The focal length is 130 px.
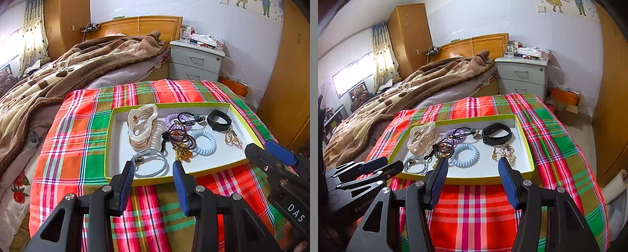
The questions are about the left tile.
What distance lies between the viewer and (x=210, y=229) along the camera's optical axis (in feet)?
0.137

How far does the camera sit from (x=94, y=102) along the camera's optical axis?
0.304 meters

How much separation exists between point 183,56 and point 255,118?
710 millimetres

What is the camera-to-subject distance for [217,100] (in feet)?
1.119

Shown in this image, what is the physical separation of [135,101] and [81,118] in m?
0.140

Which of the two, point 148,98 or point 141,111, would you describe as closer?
point 141,111

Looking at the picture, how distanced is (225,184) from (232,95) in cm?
32.6

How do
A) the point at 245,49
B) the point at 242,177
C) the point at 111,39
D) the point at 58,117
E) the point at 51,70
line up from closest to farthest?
the point at 242,177 → the point at 58,117 → the point at 51,70 → the point at 245,49 → the point at 111,39

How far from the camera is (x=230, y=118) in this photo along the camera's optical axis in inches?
10.86

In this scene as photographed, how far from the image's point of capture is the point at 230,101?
33.8cm

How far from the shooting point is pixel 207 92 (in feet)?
1.192

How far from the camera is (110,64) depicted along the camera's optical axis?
54.5 cm

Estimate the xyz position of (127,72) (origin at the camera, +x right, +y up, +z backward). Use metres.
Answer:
(-0.137, 0.268, -0.577)

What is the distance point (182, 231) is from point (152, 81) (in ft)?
1.275

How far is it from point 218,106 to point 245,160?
0.150m

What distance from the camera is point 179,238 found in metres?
0.112

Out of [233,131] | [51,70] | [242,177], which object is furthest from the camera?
[51,70]

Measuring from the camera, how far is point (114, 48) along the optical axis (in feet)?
2.993

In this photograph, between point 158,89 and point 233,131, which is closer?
point 233,131

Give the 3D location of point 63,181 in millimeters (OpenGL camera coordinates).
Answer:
(-151, -89, -153)

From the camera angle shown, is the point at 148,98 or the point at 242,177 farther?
the point at 148,98

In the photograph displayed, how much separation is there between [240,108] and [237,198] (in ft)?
1.114

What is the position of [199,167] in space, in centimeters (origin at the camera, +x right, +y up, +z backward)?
(7.2, -6.5, -18.7)
